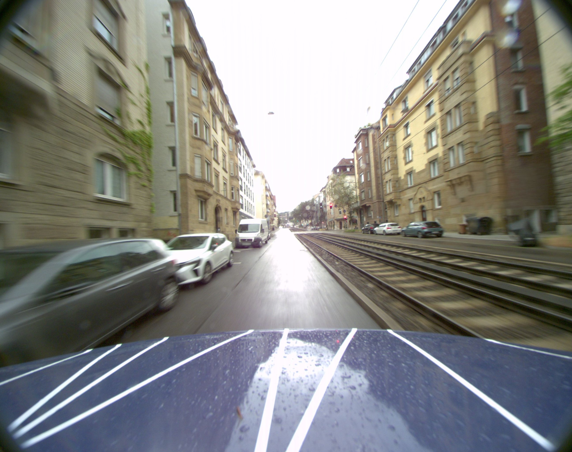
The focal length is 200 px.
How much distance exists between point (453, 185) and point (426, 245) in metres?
9.99

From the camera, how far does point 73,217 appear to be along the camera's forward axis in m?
6.56

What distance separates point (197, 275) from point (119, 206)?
586 cm

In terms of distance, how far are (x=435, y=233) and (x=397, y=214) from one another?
13811 millimetres

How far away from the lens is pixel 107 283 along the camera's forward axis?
2.74m

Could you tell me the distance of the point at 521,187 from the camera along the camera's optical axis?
15.2 meters

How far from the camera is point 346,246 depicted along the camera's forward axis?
584 inches

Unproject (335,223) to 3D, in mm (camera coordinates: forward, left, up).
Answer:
(66400, -16146, 1515)

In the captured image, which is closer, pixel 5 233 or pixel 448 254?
pixel 5 233

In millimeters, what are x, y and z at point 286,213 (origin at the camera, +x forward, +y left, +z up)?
(61836, 156, 4416)

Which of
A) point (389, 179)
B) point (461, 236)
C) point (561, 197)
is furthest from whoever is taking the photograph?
point (389, 179)

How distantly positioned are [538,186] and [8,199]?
91.9 feet

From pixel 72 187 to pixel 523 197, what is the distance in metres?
26.4

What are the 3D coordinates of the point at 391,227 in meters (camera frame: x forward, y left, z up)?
(22.64, -11.76, 0.07)

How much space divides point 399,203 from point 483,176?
11.9 metres

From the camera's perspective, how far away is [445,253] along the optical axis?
9270mm

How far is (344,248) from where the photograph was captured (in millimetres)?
13576

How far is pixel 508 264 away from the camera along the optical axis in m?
6.62

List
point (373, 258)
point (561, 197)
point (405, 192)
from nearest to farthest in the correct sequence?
point (373, 258) → point (561, 197) → point (405, 192)

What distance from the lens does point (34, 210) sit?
555 cm

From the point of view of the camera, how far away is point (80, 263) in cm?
251

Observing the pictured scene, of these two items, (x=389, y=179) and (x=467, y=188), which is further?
(x=389, y=179)

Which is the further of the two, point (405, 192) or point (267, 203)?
point (267, 203)
